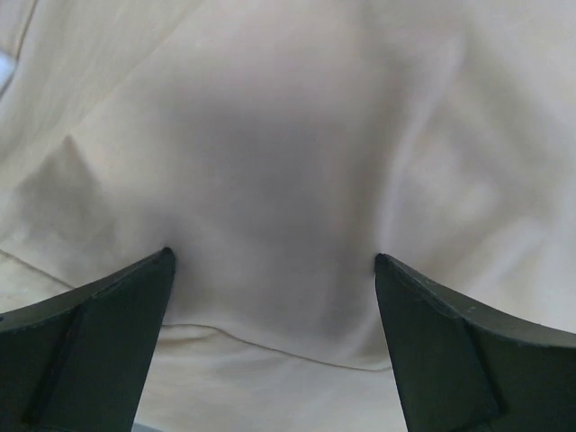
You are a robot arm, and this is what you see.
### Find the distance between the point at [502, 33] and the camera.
about 5.3 inches

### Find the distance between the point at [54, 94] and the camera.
about 4.9 inches

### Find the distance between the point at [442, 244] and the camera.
about 6.6 inches

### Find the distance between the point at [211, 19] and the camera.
about 4.8 inches

